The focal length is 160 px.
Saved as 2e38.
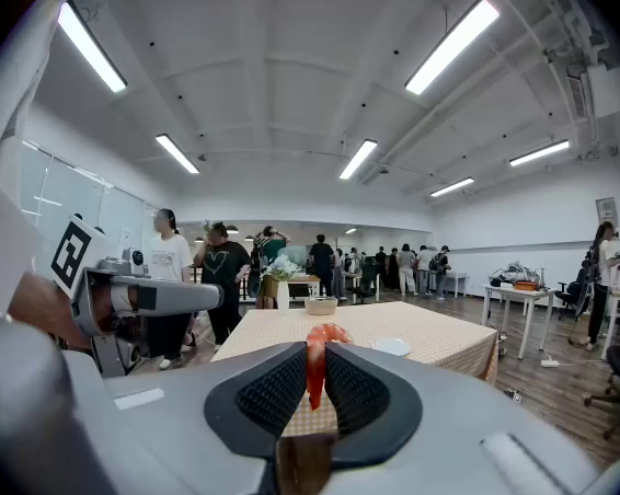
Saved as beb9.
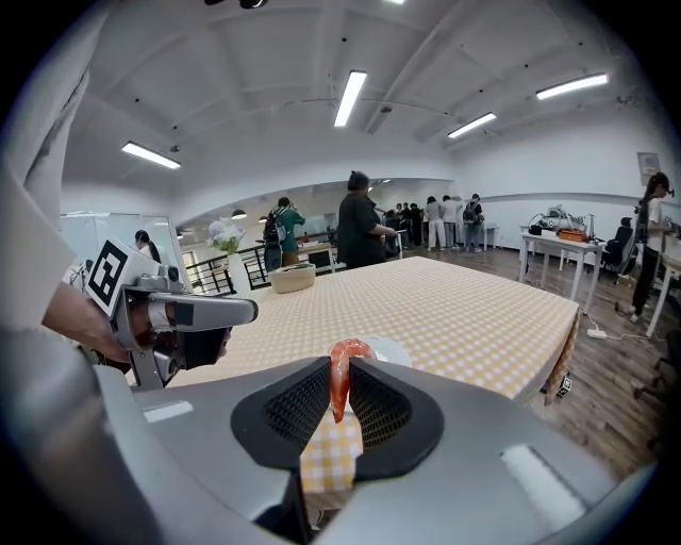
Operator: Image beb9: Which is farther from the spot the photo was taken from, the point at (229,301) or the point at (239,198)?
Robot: The point at (239,198) lies farther out.
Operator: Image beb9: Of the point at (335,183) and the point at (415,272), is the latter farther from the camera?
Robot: No
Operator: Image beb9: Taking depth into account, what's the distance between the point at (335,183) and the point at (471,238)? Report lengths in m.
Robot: They're about 3.83 metres apart.
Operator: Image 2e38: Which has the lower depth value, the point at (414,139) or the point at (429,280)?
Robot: Going with the point at (414,139).
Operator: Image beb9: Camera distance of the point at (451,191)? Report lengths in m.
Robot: 4.23 metres.
